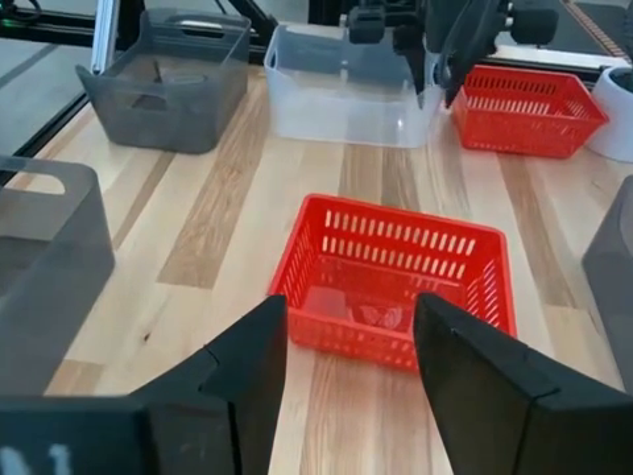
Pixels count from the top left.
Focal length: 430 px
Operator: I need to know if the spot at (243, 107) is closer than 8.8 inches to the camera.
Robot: No
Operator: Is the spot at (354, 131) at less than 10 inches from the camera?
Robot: No
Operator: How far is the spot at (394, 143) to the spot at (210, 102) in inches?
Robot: roughly 8.4 inches
